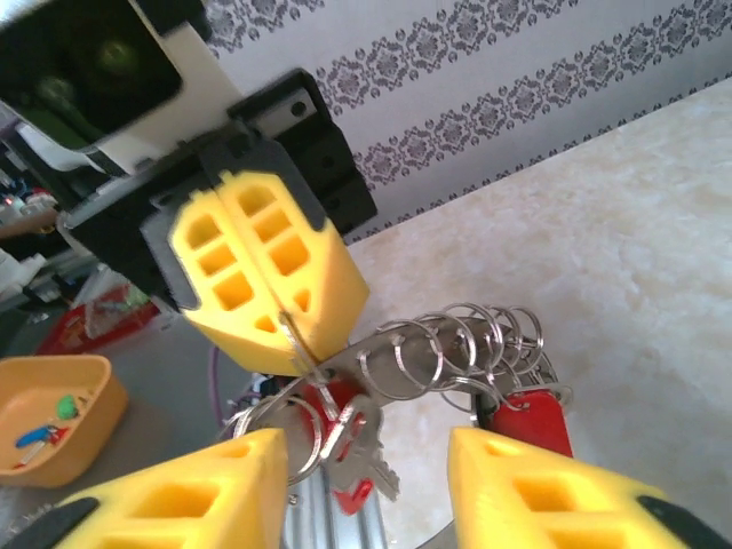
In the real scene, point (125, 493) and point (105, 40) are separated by 0.114 meters, point to point.
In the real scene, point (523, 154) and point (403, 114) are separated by 0.218 meters, point to point.
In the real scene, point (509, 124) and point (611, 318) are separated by 0.396 meters, point to point.
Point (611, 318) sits 0.424 meters from the camera.
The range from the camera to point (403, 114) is 0.669 meters.
